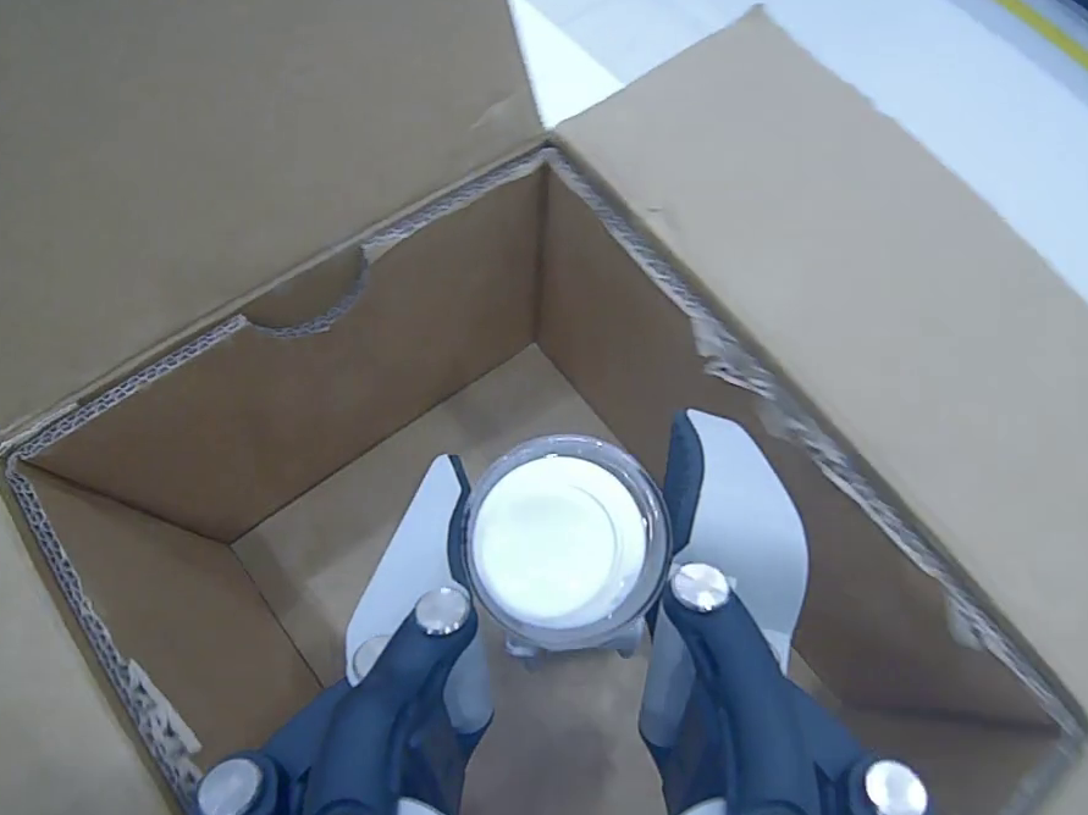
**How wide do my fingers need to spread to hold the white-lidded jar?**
3.4 cm

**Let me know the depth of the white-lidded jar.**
9.5 cm

